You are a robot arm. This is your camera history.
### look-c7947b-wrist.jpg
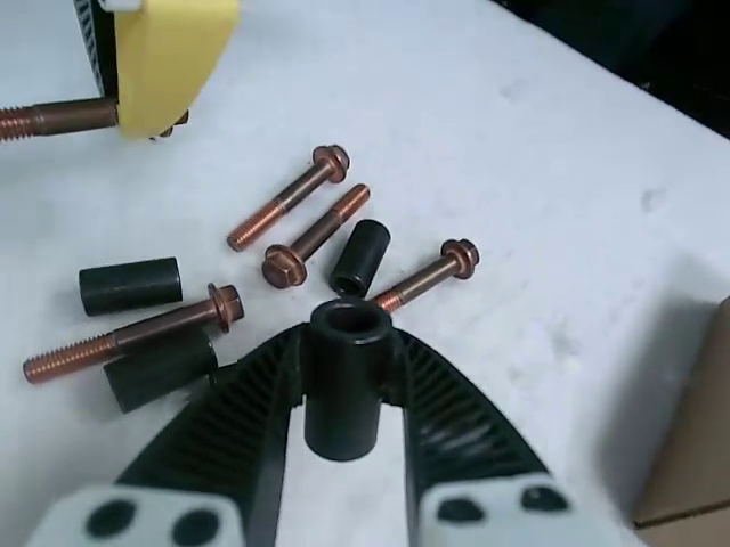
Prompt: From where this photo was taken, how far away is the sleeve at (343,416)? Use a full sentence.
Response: From where the picture was taken, the sleeve at (343,416) is about 12.7 centimeters away.

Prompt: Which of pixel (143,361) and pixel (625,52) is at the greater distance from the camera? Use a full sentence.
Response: Of the pair pixel (143,361) and pixel (625,52), the one farther out is pixel (625,52).

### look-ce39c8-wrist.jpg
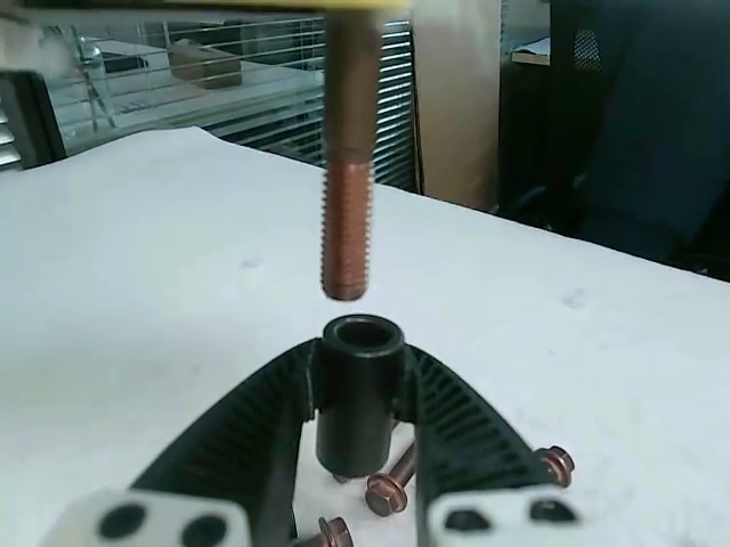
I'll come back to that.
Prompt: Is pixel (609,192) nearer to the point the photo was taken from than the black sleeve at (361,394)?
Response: No.

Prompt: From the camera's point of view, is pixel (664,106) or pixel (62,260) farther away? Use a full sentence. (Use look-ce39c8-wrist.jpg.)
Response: Between pixel (62,260) and pixel (664,106), the more distant from the lens is pixel (664,106).

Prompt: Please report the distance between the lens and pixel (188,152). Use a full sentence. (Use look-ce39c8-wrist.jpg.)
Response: From where the picture was taken, pixel (188,152) is about 69.2 centimeters away.

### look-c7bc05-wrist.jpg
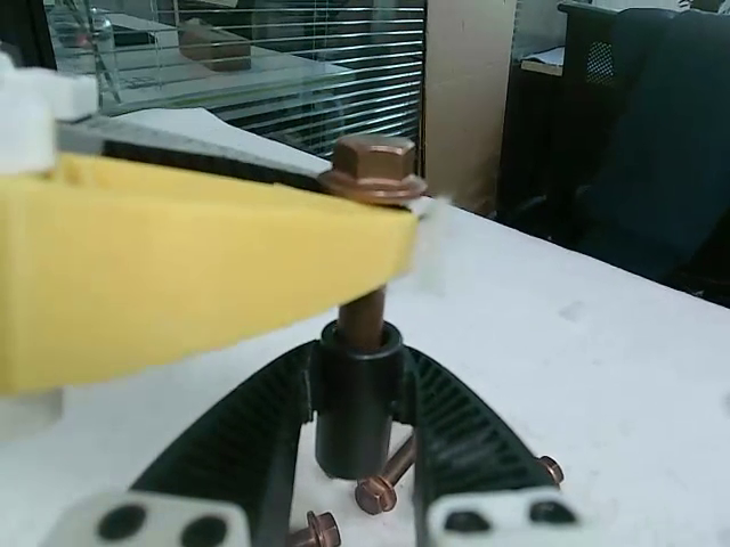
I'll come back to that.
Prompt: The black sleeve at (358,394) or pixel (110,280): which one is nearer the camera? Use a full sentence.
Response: Of the two, the black sleeve at (358,394) and pixel (110,280), the one nearest the camera is pixel (110,280).

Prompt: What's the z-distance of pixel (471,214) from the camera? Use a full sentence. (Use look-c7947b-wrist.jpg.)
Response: Pixel (471,214) has a depth from the camera of 27.2 centimeters.

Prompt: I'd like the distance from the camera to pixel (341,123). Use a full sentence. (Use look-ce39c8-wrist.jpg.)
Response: The range from the camera to pixel (341,123) is 8.1 centimeters.

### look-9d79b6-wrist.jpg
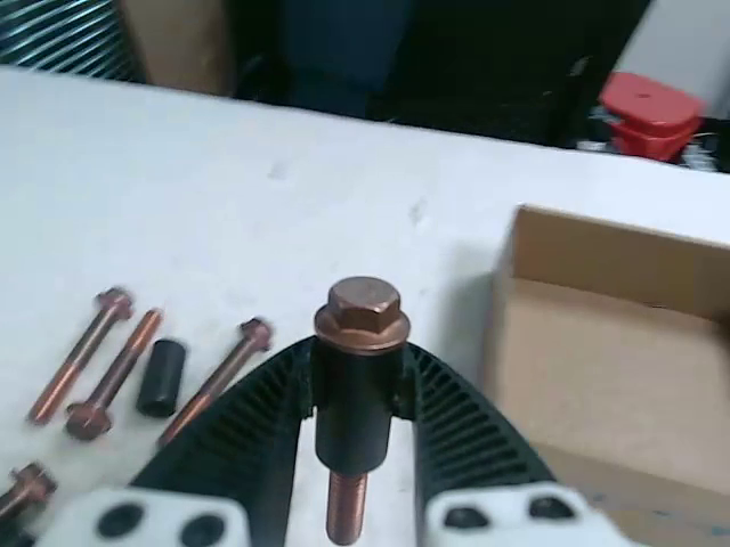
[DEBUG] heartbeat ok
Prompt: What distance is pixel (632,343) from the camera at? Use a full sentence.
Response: From the viewpoint of this photo, pixel (632,343) is 31.4 centimeters away.

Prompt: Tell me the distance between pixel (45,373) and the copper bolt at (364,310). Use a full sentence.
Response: In the real scene, pixel (45,373) and the copper bolt at (364,310) are separated by 23.3 centimeters, point to point.

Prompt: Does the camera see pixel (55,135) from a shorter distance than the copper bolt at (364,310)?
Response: No.

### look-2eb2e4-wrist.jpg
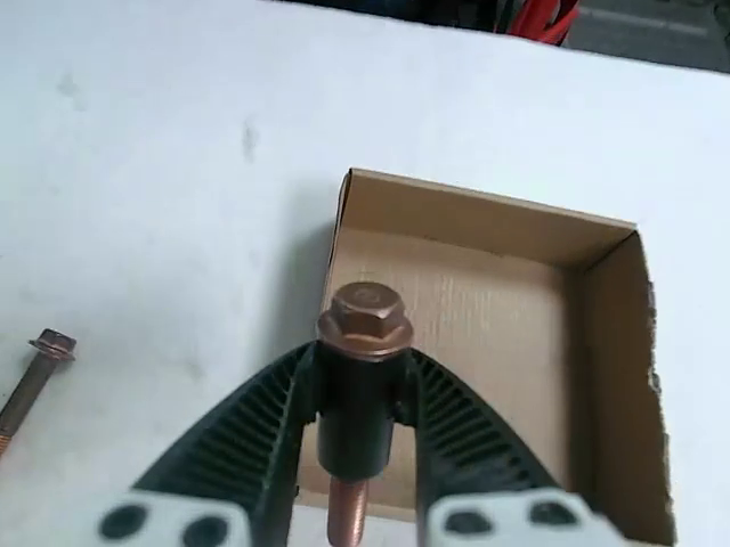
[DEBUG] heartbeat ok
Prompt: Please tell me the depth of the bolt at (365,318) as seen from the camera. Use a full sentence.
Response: Seen from the camera, the bolt at (365,318) lies at a depth of 11.5 centimeters.

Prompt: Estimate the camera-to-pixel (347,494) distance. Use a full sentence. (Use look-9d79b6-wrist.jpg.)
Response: From where the picture was taken, pixel (347,494) is about 14.1 centimeters away.

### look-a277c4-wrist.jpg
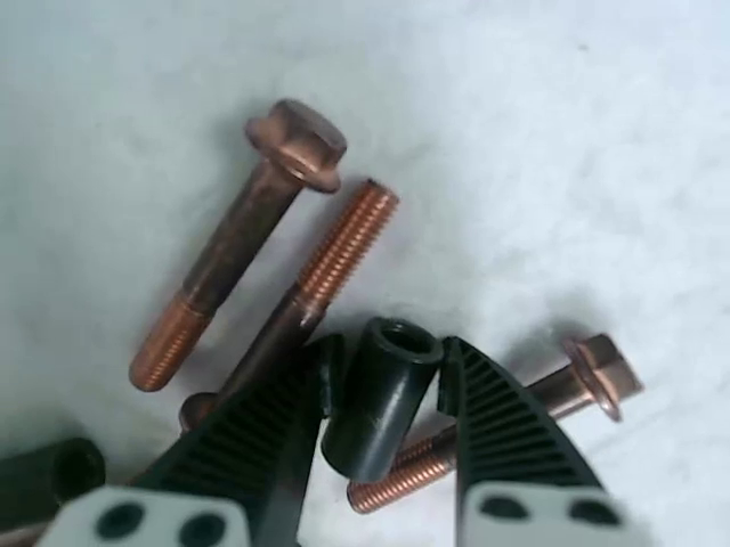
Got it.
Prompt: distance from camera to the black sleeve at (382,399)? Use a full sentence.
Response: From the lens, the black sleeve at (382,399) is about 11.9 centimeters away.

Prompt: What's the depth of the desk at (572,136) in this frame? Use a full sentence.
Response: The range from the camera to the desk at (572,136) is 11.7 centimeters.

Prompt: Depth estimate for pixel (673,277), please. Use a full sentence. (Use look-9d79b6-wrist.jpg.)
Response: The depth of pixel (673,277) is 32.8 centimeters.

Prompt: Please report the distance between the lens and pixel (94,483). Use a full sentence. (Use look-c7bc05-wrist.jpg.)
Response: The camera sees pixel (94,483) at a depth of 24.5 centimeters.

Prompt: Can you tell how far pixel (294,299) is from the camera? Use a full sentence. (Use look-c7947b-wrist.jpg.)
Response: From the lens, pixel (294,299) is about 21.6 centimeters away.

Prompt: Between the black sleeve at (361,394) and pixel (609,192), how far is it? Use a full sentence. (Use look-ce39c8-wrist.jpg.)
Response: The straight-line distance between pixel (609,192) and the black sleeve at (361,394) is 59.7 centimeters.

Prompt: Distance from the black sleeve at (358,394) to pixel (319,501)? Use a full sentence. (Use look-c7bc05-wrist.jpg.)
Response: The segment joining pixel (319,501) and the black sleeve at (358,394) has a length of 15.0 centimeters.

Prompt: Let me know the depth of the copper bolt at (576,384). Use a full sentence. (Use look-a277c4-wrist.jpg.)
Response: The camera is separated from the copper bolt at (576,384) by 12.5 centimeters.

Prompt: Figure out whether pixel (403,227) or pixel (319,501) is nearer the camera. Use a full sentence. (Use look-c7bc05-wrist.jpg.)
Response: Looking at pixel (319,501) and pixel (403,227), the camera sits closer to pixel (403,227).

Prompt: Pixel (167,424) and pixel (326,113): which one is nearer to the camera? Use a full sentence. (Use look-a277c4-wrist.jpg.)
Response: In the depth comparison of pixel (167,424) and pixel (326,113), the closer one is pixel (326,113).

